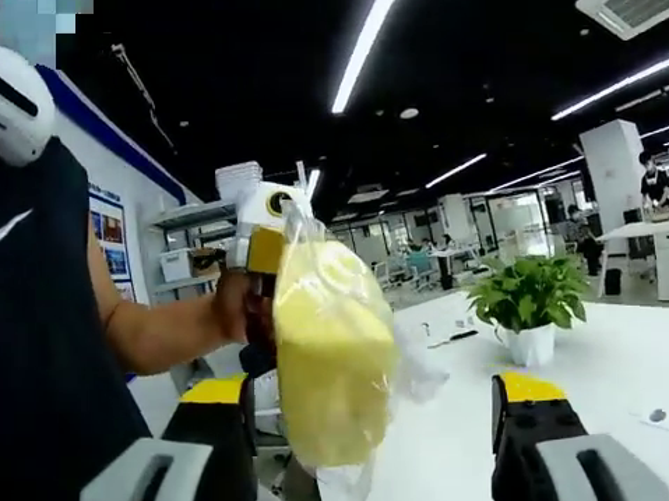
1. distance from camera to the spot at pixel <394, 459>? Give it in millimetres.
Depth: 483 millimetres.
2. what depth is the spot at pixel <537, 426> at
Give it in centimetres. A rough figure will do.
It's 6 centimetres away.
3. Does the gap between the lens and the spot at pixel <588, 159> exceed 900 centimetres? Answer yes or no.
No
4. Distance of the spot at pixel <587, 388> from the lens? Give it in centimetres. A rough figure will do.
43 centimetres.
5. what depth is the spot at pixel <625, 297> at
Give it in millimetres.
2064 millimetres, roughly.
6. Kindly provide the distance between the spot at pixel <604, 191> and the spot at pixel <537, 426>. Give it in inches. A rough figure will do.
Approximately 233 inches.
